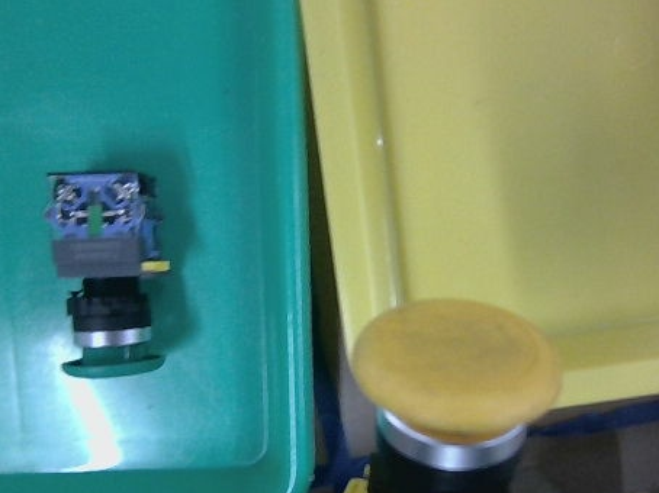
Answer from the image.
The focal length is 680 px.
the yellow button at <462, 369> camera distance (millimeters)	130
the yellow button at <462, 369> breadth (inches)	1.6
